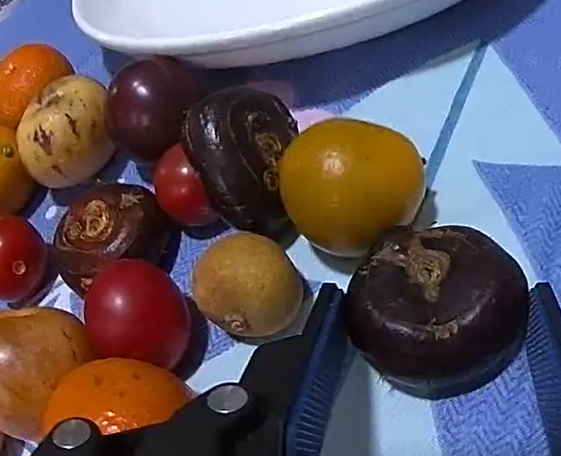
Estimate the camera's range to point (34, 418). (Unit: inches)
4.8 in.
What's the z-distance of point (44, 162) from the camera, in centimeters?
It's 18.7 cm away.
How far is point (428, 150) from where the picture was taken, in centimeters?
About 16.4 cm from the camera.
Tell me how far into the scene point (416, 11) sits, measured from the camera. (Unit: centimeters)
The camera is 16.9 cm from point (416, 11).
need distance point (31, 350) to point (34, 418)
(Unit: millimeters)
About 17 mm apart.
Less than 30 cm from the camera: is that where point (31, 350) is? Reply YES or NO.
YES
